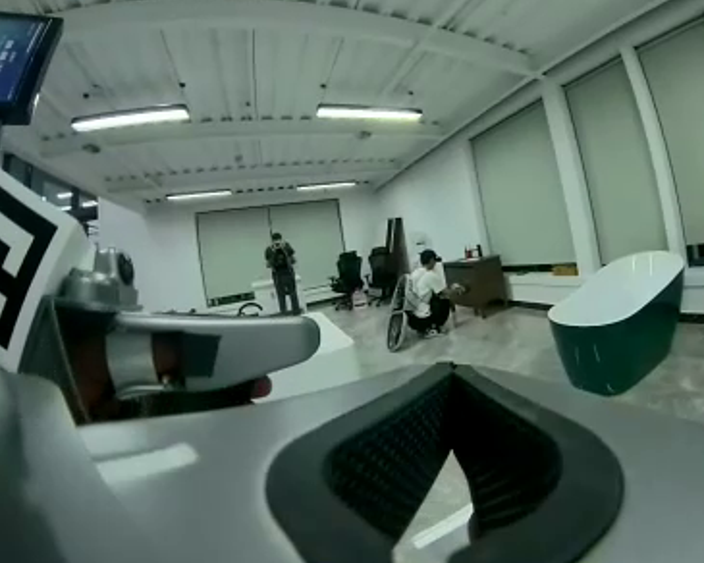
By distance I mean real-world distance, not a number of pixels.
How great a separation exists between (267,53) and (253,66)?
0.750 feet

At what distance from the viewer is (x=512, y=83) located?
244.5 cm

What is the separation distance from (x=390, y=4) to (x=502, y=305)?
12.448 ft

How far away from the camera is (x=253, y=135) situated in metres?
3.369

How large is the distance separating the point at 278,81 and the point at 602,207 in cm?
357.0

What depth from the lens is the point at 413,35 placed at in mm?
1764

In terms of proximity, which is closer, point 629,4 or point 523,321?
point 629,4

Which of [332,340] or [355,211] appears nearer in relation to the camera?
[332,340]

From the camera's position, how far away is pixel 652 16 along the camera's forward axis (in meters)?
0.897

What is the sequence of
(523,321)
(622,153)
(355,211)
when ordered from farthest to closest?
(355,211), (523,321), (622,153)

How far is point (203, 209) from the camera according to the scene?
571.2cm

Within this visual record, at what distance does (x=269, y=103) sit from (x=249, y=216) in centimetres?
309.9

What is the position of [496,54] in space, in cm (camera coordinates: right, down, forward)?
(122.3, -212.3, 197.4)

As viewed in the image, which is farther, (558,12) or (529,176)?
(529,176)

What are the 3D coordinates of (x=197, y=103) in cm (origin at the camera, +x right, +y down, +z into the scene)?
(-178.9, -177.9, 283.2)

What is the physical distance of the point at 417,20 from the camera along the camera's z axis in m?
1.742

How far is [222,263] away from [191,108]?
11.178ft

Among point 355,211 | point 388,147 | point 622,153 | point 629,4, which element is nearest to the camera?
point 629,4

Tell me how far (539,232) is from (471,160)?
160.6cm

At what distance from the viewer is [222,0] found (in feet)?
4.728

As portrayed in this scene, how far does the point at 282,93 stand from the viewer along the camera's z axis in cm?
282.9

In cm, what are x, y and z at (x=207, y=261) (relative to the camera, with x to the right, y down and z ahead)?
(-283.9, -31.7, 587.5)

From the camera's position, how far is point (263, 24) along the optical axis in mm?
1557
